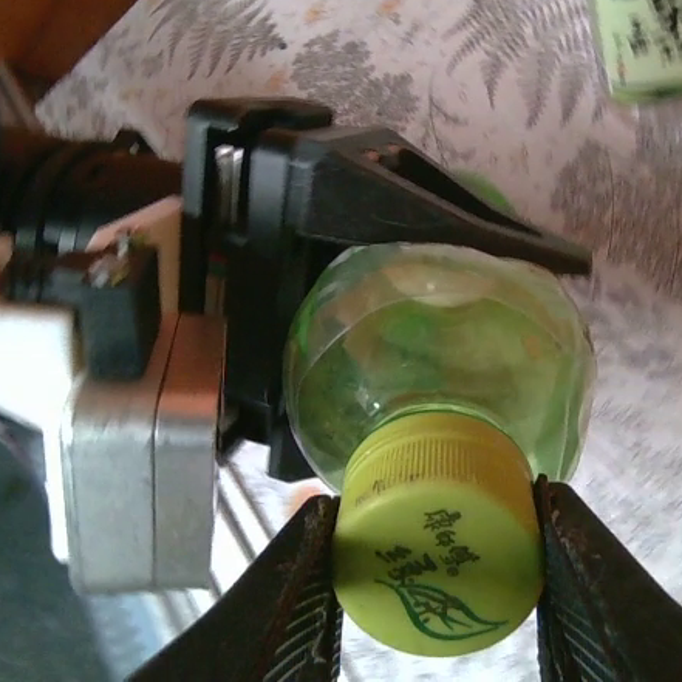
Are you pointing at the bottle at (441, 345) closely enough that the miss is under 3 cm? Yes.
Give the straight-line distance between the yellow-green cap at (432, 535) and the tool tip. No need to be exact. I'd put it at 2 cm.
